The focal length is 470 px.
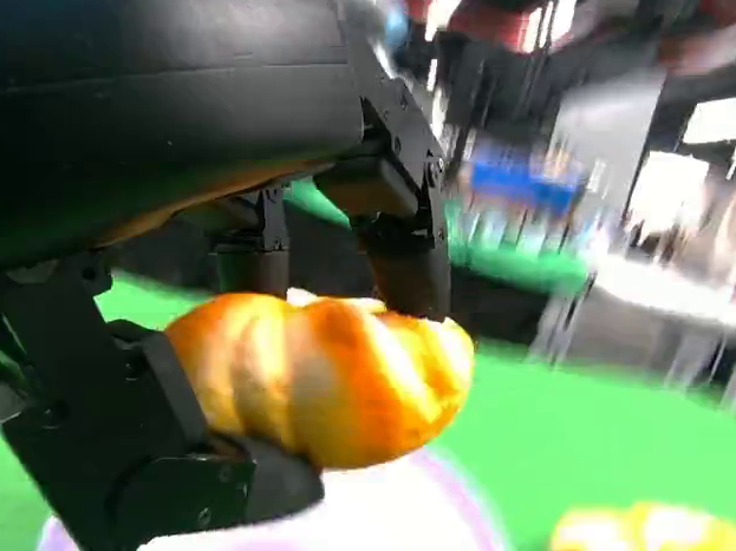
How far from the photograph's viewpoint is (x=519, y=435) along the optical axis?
1.272 ft

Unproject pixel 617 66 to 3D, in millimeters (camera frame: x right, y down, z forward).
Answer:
(1269, -1070, 2336)

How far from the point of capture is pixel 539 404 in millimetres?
462

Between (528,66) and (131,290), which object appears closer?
(131,290)

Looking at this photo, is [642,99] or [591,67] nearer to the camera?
[642,99]

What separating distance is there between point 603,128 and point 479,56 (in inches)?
47.99

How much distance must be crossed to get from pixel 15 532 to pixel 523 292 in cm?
91.5

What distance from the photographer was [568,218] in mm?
1178

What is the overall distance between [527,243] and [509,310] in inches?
7.02

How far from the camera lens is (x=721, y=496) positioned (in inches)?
14.24

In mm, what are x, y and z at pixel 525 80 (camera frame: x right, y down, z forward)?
(837, -1044, 2461)

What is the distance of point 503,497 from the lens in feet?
0.983

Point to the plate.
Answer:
(378, 511)

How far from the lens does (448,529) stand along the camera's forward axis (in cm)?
24.4

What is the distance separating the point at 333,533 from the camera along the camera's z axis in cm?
23.2

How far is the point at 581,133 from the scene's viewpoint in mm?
1703

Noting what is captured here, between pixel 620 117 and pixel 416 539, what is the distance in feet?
5.326

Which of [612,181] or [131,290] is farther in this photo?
[612,181]
